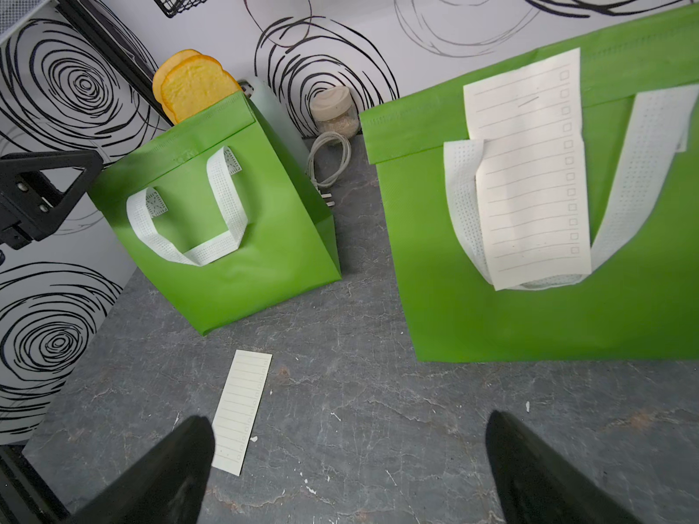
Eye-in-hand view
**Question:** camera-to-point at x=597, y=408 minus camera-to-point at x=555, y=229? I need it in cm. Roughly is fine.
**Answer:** ~6 centimeters

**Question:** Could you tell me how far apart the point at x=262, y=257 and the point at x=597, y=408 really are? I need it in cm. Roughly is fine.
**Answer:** ~38 centimeters

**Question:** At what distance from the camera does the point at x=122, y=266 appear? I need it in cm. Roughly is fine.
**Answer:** ~70 centimeters

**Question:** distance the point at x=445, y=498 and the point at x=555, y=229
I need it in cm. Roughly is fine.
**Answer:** ~25 centimeters

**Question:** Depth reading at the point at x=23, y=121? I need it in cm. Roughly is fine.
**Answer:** ~54 centimeters

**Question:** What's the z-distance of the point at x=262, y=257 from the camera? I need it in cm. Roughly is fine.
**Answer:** ~38 centimeters

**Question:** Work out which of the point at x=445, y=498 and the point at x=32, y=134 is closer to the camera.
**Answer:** the point at x=445, y=498

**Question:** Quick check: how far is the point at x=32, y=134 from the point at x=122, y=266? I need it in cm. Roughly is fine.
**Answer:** ~28 centimeters

